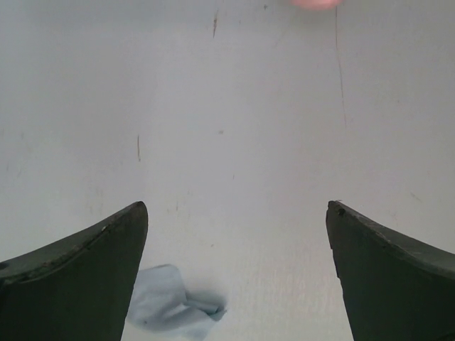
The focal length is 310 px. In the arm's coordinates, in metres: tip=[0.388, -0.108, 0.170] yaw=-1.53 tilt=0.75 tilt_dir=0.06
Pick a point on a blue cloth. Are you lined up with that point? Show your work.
Blue cloth: at (171, 306)
Spot straight below the gripper: (240, 169)
Gap right in the picture ~ -0.074 m
Gap up in the picture ~ -0.148 m
Picture right, in the arm's axes = (cos(yaw), sin(yaw)) = (cos(-1.53), sin(-1.53)) = (0.041, -0.999)
Picture up, in the arm's axes = (-sin(yaw), cos(yaw)) = (0.999, 0.041)
Move = gap right * picture right + gap up * picture up = -0.074 * (0.041, -0.999) + (-0.148) * (0.999, 0.041) = (-0.151, 0.068) m
Goal = tip + move = (0.388, -0.108) + (-0.151, 0.068) = (0.237, -0.040) m
Distance to move = sqrt((-0.151)**2 + 0.068**2) = 0.166 m
Lined up (within 0.02 m)? 0.166 >= 0.02, so no
